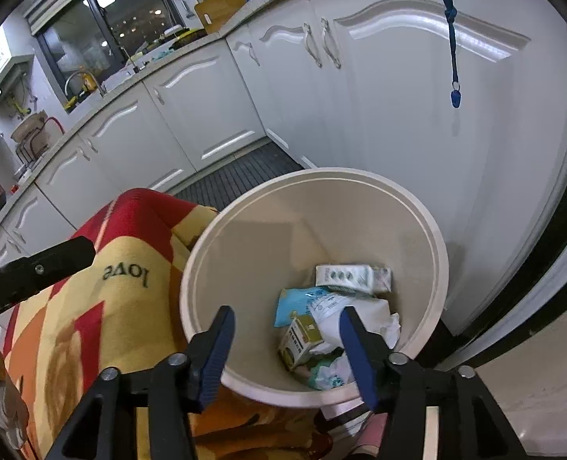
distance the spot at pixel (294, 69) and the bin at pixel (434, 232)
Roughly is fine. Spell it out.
Fifty-seven centimetres

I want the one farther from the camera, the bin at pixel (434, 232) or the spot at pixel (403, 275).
The spot at pixel (403, 275)

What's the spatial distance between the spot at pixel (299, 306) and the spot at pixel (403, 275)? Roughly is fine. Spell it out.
Nineteen centimetres

